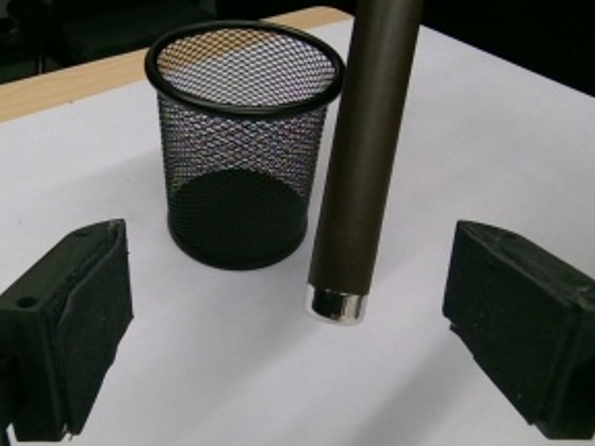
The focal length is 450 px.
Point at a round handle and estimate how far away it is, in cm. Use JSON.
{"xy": [360, 155], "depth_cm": 12.4}
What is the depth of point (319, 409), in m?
0.195
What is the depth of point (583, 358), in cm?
6.7
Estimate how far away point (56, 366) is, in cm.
7.3
